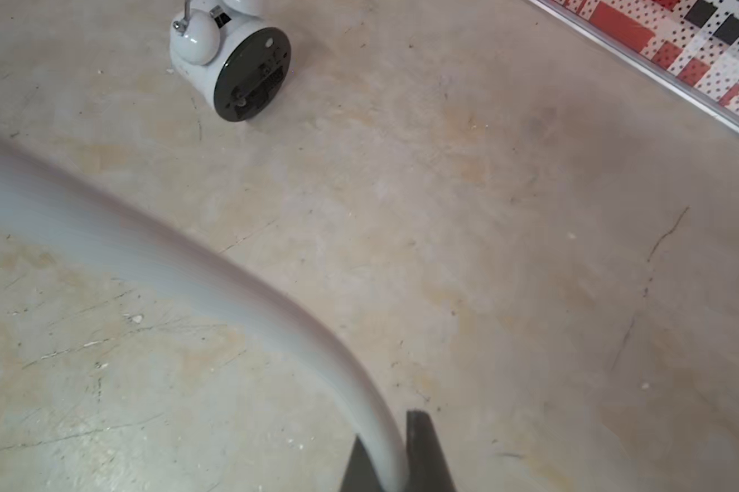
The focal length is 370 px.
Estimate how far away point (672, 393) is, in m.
0.261
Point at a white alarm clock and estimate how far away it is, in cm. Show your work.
Position in the image: (229, 51)
Endpoints: (179, 72), (267, 24)
Span in pixels = sqrt((267 - 179)**2 + (72 - 24)**2) = 100 px
True span ~ 7.4 cm
Distance from the camera = focal length * true span / span in pixels = 370 * 7.4 / 100 = 27.4 cm
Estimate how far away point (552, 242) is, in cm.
30.2
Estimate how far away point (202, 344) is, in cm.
26.5
